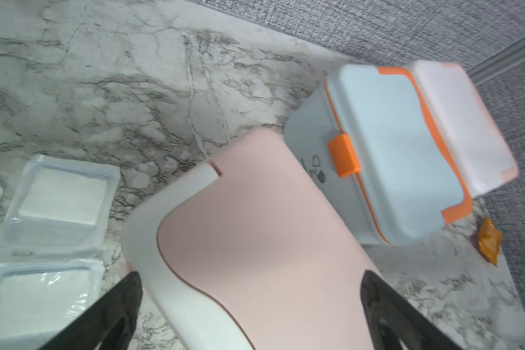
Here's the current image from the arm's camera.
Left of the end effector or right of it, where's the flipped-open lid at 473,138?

Right, I think.

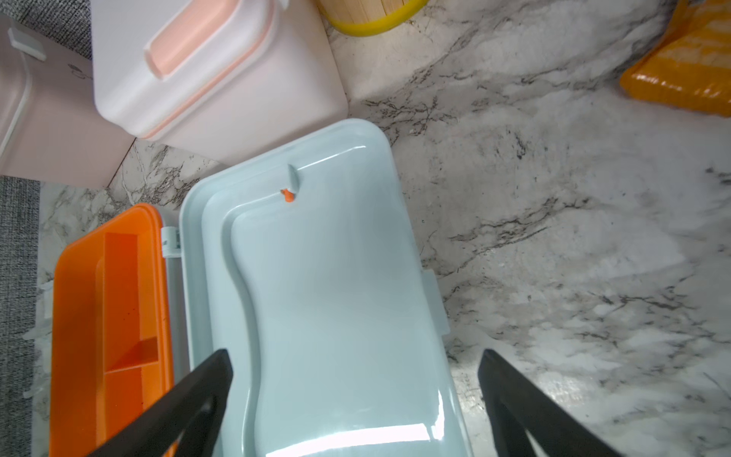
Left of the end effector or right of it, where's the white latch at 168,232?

Left, I think.

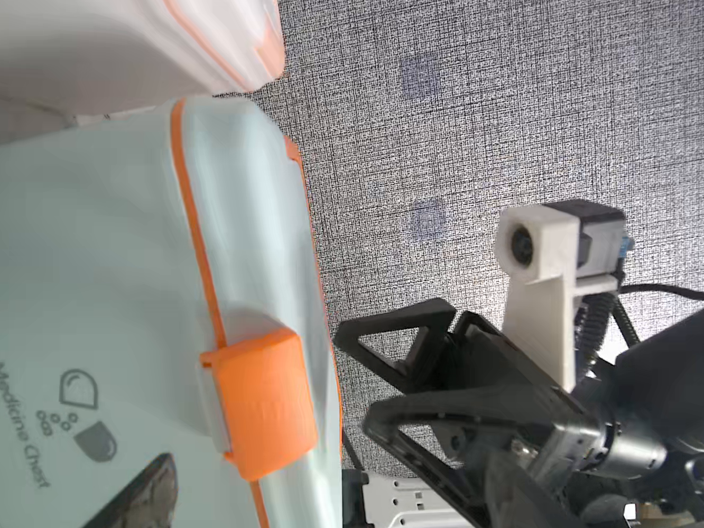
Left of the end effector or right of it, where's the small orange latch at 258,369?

Left, I think.

